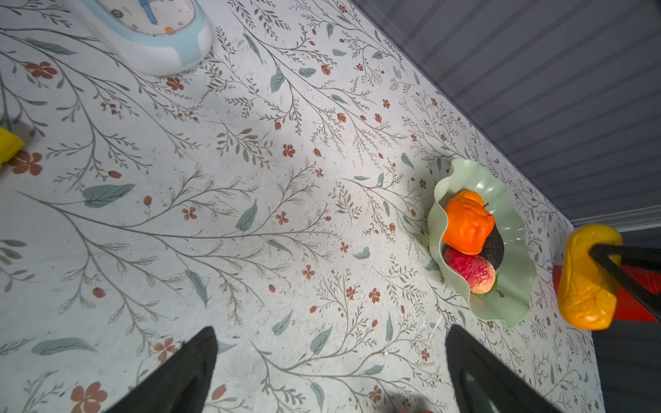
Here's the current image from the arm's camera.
Find the distance between the spot at pixel (x=500, y=35) and the camera. Answer in mm. Number only. 432
Does the spot at pixel (x=392, y=36) or the spot at pixel (x=360, y=145) sit farther from the camera? spot at pixel (x=392, y=36)
What's the depth of the spot at pixel (x=424, y=96) in this frame, in mm? Number only. 462
How far away does the spot at pixel (x=567, y=157) sit from the point where this was shot, in mm? Number only. 575
